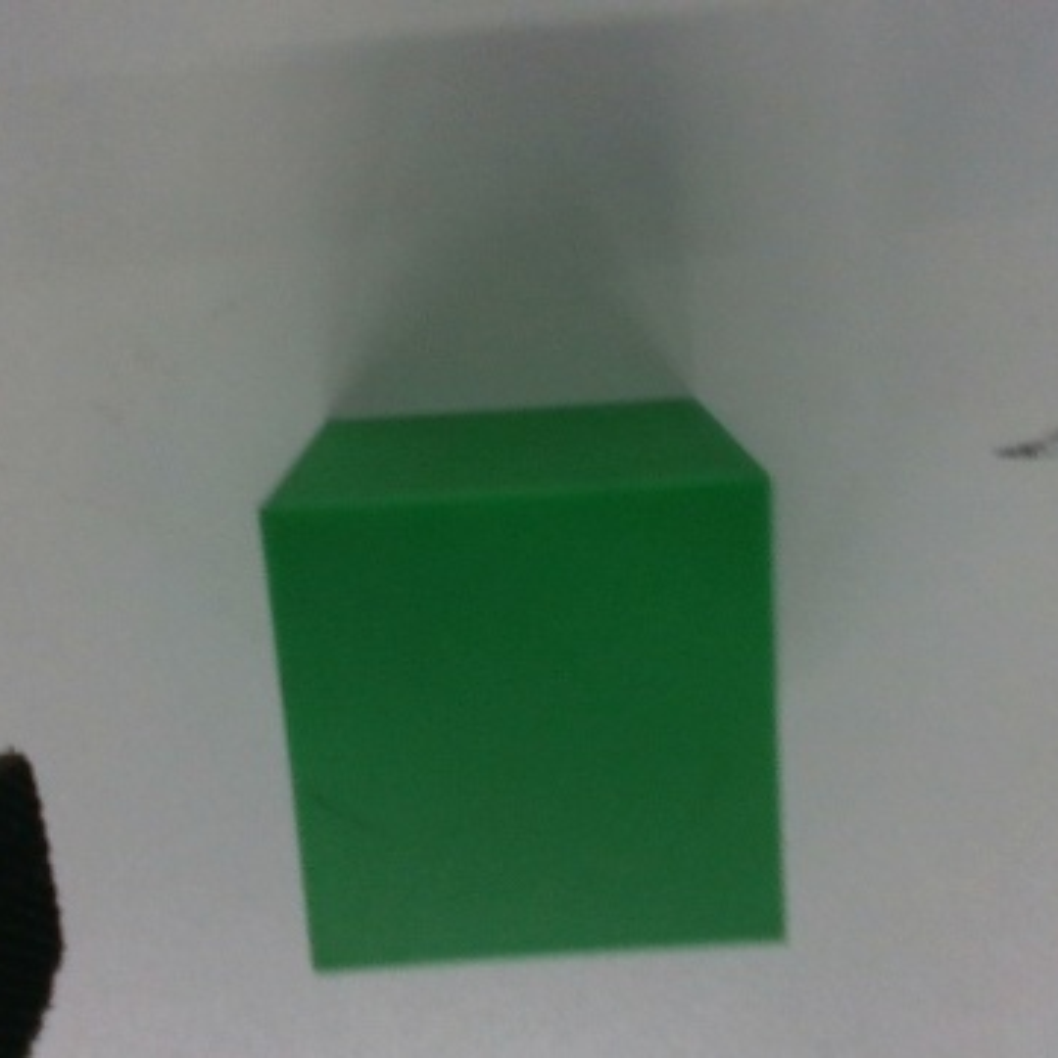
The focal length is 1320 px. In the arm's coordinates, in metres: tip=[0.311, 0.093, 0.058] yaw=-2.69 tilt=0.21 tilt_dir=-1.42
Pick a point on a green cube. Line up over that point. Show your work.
Green cube: at (521, 568)
Where the gripper would land: (570, 823)
Error right in the image ≈ -0.005 m
Error up in the image ≈ 0.027 m
Image right, in the arm's axes = (cos(yaw), sin(yaw)) = (cos(-2.69), sin(-2.69)) = (-0.900, -0.436)
Image up, in the arm's axes = (-sin(yaw), cos(yaw)) = (0.436, -0.900)
Move = error right × image right + error up × image up = -0.005 × (-0.900, -0.436) + 0.027 × (0.436, -0.900) = (0.016, -0.022) m
Goal = tip + move = (0.311, 0.093) + (0.016, -0.022) = (0.327, 0.071) m
Distance to move = √(0.016² + (-0.022)²) = 0.027 m
Lined up to begin with (within 0.02 m)? 0.027 ≥ 0.02, so no
